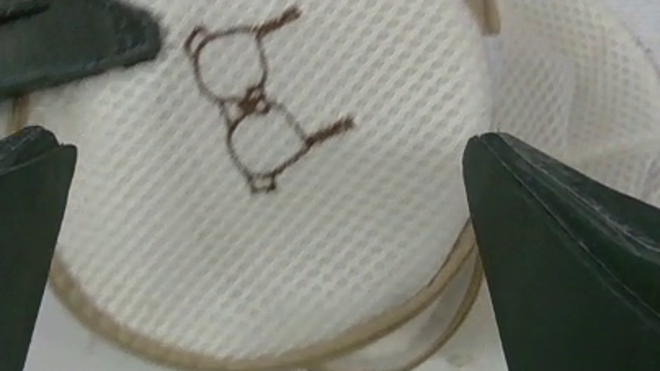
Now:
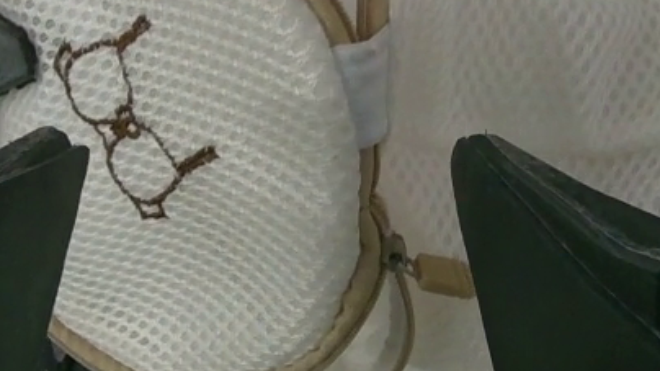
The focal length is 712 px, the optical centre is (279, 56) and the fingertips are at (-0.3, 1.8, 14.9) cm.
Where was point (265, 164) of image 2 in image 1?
[406, 132]
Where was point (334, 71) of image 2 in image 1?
[483, 56]
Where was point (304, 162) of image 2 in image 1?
[446, 131]
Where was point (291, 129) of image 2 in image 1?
[439, 103]
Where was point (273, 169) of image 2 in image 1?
[414, 137]
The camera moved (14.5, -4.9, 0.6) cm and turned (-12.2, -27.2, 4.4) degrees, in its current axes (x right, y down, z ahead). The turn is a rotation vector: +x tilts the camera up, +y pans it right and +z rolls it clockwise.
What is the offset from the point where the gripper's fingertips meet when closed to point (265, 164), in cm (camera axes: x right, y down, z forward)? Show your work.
Match in image 1: (406, 132)
Lens distortion: small
Without the rotation = (406, 132) rotated by (12.2, 27.2, -4.4) degrees = (824, -51)
Parallax in x = 824 - 265 = 559 px
Pixels from centre = 824 - 279 = 545 px
Depth = (focal length * move right - pixels from centre * move ahead) / parallax = (712 * 14.5 - 545 * 0.6) / 559 = (10324 - 327) / 559 = 9997 / 559 = 17.9 cm
Right of the camera = (x - centre x) * depth / focal length = (265 - 279) * 17.9 / 712 = -0.4 cm
Down from the camera = (y - centre y) * depth / focal length = (164 - 56) * 17.9 / 712 = 2.7 cm
Offset = (right, down, depth) - fingertips = (-0.4, 2.7, 17.9) - (-0.3, 1.8, 14.9) = (-0.1, 0.9, 3.0) cm
Is that point where the fingertips would close? no
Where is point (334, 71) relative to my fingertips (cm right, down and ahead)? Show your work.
Match in image 1: (483, 56)
Lens distortion: small
Without the rotation = (483, 56) rotated by (12.2, 27.2, -4.4) degrees = (956, -165)
Parallax in x = 956 - 334 = 622 px
Pixels from centre = 956 - 279 = 677 px
Depth = (focal length * move right - pixels from centre * move ahead) / parallax = (712 * 14.5 - 677 * 0.6) / 622 = (10324 - 406.2) / 622 = 9917.8 / 622 = 15.9 cm
Right of the camera = (x - centre x) * depth / focal length = (334 - 279) * 15.9 / 712 = 1.2 cm
Down from the camera = (y - centre y) * depth / focal length = (71 - 56) * 15.9 / 712 = 0.3 cm
Offset = (right, down, depth) - fingertips = (1.2, 0.3, 15.9) - (-0.3, 1.8, 14.9) = (1.5, -1.5, 1.0) cm
Is that point where the fingertips would close? no
